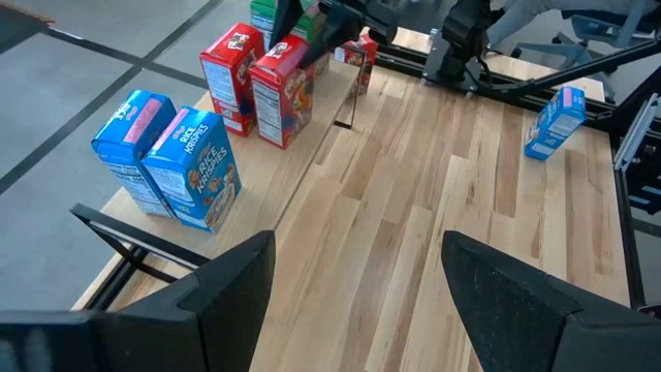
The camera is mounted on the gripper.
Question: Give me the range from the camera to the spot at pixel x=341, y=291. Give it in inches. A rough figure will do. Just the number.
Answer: 20

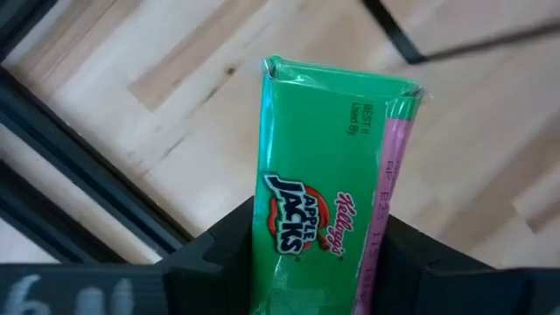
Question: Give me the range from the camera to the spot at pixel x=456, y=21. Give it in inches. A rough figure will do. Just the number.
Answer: 8

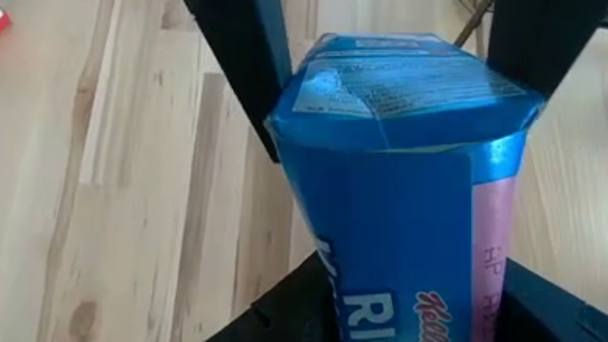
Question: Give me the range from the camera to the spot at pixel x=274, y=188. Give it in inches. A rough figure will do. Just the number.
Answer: 18

